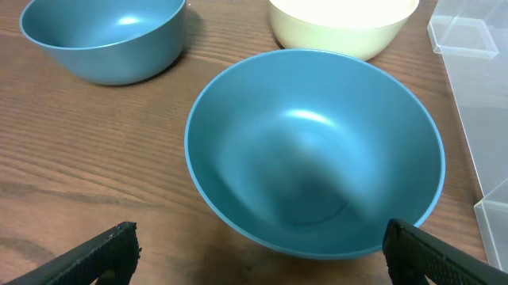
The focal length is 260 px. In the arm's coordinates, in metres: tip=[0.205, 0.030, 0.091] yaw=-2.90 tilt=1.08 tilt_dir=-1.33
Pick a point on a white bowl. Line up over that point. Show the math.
White bowl: at (352, 27)
Going straight down, the gripper lands at: (253, 276)
Error right in the picture ≈ 0.089 m
Error up in the picture ≈ 0.198 m
Picture right, in the arm's axes = (cos(yaw), sin(yaw)) = (cos(-2.90), sin(-2.90)) = (-0.971, -0.239)
Picture up, in the arm's axes = (-sin(yaw), cos(yaw)) = (0.239, -0.971)
Move = error right · picture right + error up · picture up = 0.089 · (-0.971, -0.239) + 0.198 · (0.239, -0.971) = (-0.039, -0.214) m
New position = tip + move = (0.205, 0.030) + (-0.039, -0.214) = (0.166, -0.184) m
Distance to move = √((-0.039)² + (-0.214)²) = 0.218 m
Lined up before the move (within 0.02 m)? 0.218 ≥ 0.02, so no
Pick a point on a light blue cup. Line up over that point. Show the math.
Light blue cup: at (314, 153)
Going straight down, the gripper lands at: (253, 276)
Error right in the picture ≈ 0.053 m
Error up in the picture ≈ 0.098 m
Picture right, in the arm's axes = (cos(yaw), sin(yaw)) = (cos(-2.90), sin(-2.90)) = (-0.971, -0.239)
Picture up, in the arm's axes = (-sin(yaw), cos(yaw)) = (0.239, -0.971)
Move = error right · picture right + error up · picture up = 0.053 · (-0.971, -0.239) + 0.098 · (0.239, -0.971) = (-0.028, -0.108) m
New position = tip + move = (0.205, 0.030) + (-0.028, -0.108) = (0.177, -0.078) m
Distance to move = √((-0.028)² + (-0.108)²) = 0.112 m
Lined up before the move (within 0.02 m)? 0.112 ≥ 0.02, so no
